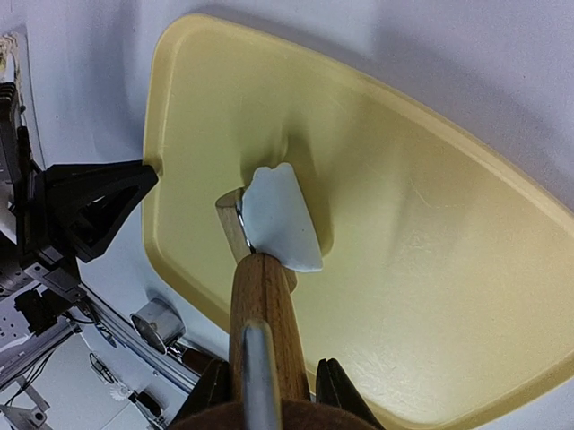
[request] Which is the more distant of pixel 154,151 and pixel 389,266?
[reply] Pixel 154,151 is the farther one.
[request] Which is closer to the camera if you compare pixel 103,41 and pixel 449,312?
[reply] Pixel 449,312, it seems.
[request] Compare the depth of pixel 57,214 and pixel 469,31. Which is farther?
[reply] Pixel 57,214 lies farther out.
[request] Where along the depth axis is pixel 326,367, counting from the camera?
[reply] I'd estimate 8.2 cm.
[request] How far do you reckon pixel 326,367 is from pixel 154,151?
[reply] Looks like 18.1 cm.
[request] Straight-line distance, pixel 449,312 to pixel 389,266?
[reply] Straight line: 4.4 cm.
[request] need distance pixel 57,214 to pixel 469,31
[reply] Just about 23.6 cm.
